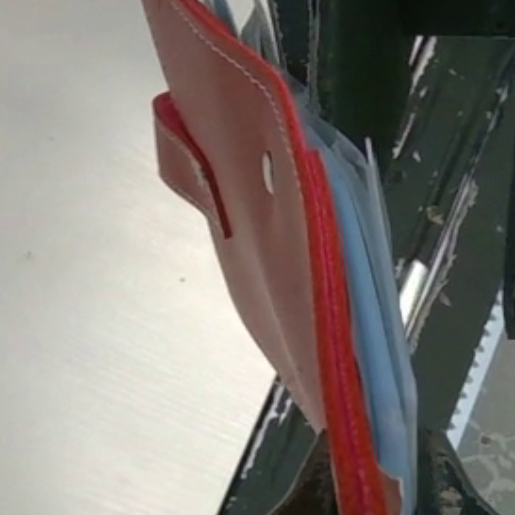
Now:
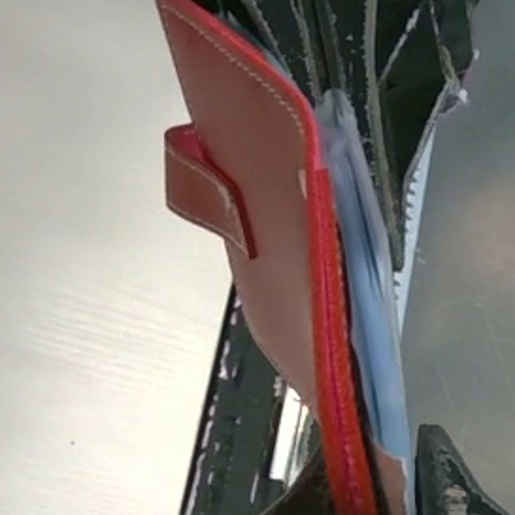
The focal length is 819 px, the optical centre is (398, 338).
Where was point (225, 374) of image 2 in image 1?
hidden
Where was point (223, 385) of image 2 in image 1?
hidden
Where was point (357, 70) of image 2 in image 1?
moved
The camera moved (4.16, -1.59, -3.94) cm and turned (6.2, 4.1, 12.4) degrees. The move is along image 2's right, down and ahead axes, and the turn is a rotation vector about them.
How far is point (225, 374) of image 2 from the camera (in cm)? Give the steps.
In image 1: hidden, so can't triangulate
Estimated depth ≈ 52.0 cm
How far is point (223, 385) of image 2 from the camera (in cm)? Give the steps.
In image 1: hidden, so can't triangulate
Estimated depth ≈ 51.8 cm
